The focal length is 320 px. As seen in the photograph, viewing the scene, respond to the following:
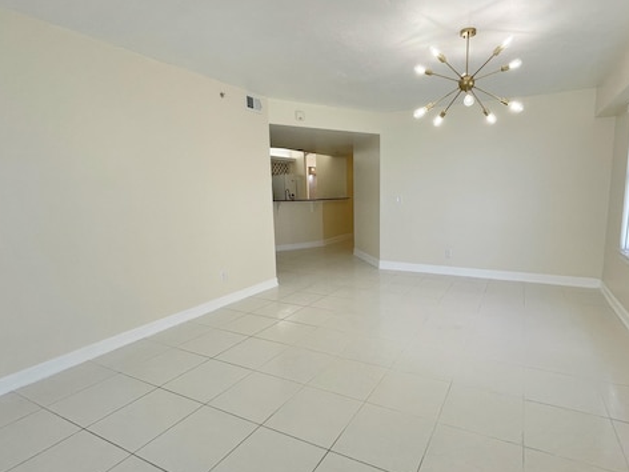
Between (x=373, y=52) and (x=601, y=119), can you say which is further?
(x=601, y=119)

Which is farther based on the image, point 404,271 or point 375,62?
point 404,271

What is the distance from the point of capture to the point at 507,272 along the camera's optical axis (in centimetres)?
422

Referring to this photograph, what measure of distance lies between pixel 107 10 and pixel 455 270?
4.65 meters

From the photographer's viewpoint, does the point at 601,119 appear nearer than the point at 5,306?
No

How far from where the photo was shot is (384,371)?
227cm

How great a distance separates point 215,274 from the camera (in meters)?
3.77

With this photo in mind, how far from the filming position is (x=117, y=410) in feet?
6.97

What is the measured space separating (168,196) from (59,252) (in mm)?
939

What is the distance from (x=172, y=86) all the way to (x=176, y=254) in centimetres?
159

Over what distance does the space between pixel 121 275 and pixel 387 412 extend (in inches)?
96.1

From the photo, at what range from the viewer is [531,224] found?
396 centimetres

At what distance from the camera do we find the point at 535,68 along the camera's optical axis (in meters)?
2.84

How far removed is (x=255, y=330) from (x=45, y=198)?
1857mm

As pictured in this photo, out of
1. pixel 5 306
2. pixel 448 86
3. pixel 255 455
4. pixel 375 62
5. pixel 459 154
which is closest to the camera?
pixel 255 455

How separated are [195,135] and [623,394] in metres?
4.07

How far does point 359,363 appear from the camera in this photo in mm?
2401

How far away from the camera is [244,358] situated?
2.63m

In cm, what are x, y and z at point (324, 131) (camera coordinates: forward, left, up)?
(472, -20, 154)

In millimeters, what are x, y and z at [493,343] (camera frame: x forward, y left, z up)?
(2550, -1553, -921)

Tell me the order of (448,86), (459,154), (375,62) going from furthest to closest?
1. (459,154)
2. (448,86)
3. (375,62)

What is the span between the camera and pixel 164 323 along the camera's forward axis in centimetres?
332

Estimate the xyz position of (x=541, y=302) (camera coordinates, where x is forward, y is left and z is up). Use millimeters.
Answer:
(3366, -2654, -767)
